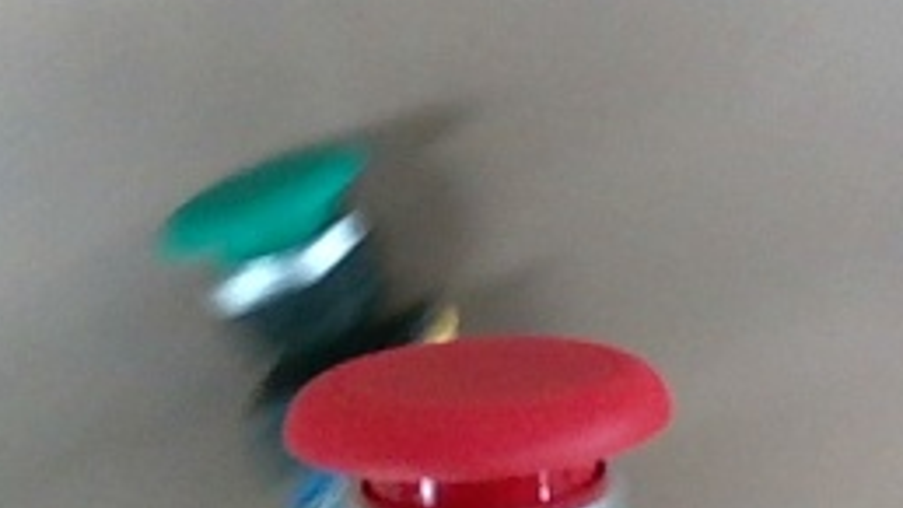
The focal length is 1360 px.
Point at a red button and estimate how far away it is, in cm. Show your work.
Pixel: (495, 429)
Endpoints: (285, 432), (656, 432)
Size in the image = 656 − 285 = 371 px
Real size ≈ 4.0 cm
Distance from the camera = focal length × real size / size in the image = 1360 × 4.0 / 371 = 14.7 cm
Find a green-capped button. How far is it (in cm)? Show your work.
Pixel: (267, 208)
Endpoints: (157, 245), (360, 178)
Size in the image = √((360 − 157)² + (245 − 178)²) = 214 px
Real size ≈ 4.0 cm
Distance from the camera = focal length × real size / size in the image = 1360 × 4.0 / 214 = 25.4 cm
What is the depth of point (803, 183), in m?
0.274
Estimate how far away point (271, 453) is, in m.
0.278
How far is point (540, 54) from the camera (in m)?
0.268
